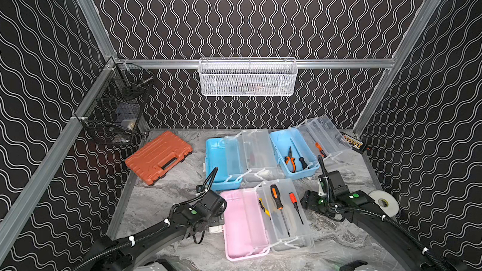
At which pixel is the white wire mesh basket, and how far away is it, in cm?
(216, 76), 86.9 cm
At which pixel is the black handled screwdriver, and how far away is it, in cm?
(304, 165), 104.1 cm
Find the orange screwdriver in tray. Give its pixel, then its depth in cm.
(318, 146), 103.5 cm
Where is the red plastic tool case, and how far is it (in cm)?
(151, 162), 102.8 cm
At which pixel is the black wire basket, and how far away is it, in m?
(116, 109), 0.919 m
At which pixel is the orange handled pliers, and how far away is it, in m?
(290, 157), 1.095 m
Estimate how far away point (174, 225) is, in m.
0.553
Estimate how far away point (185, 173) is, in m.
1.056
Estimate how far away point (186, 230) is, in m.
0.575
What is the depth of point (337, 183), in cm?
65.6
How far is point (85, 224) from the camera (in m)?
0.788
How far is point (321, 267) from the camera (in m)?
0.806
